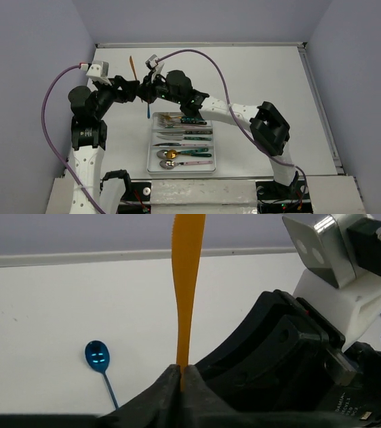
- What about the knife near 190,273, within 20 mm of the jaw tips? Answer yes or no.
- no
